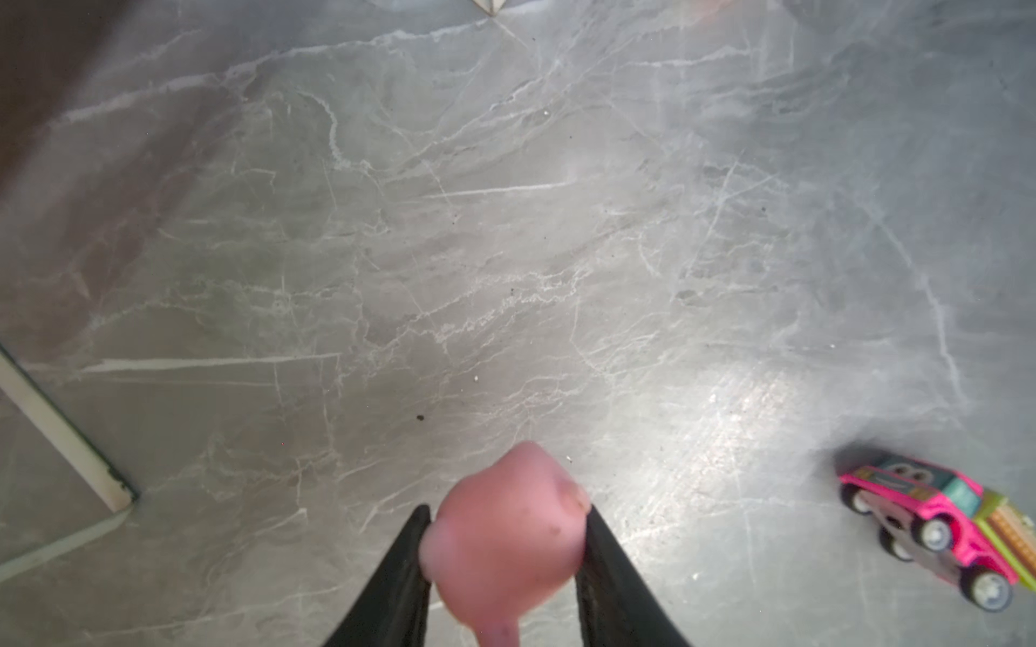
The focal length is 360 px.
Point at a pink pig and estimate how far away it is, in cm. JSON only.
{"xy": [505, 535], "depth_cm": 7.9}
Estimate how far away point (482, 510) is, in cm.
8.3
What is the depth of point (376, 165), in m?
0.168
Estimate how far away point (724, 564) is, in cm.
15.4
